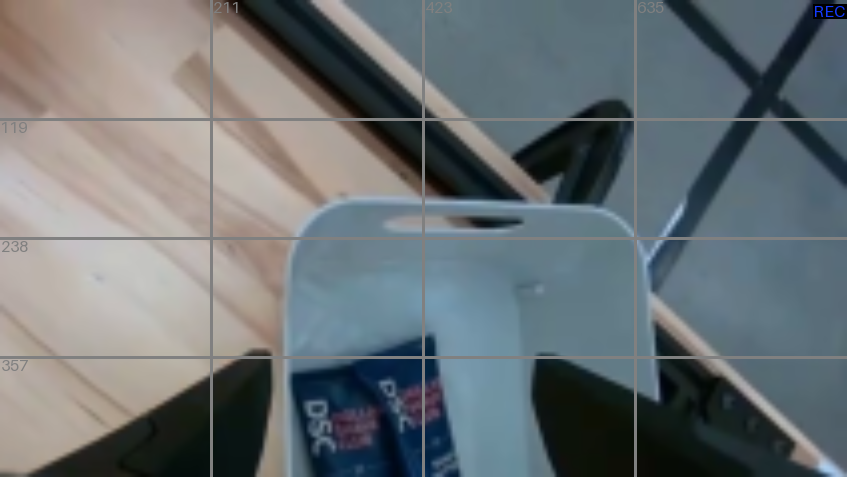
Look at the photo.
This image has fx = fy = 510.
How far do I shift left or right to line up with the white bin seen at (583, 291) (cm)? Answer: right: 8.9
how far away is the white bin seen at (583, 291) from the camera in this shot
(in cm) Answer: 22.3
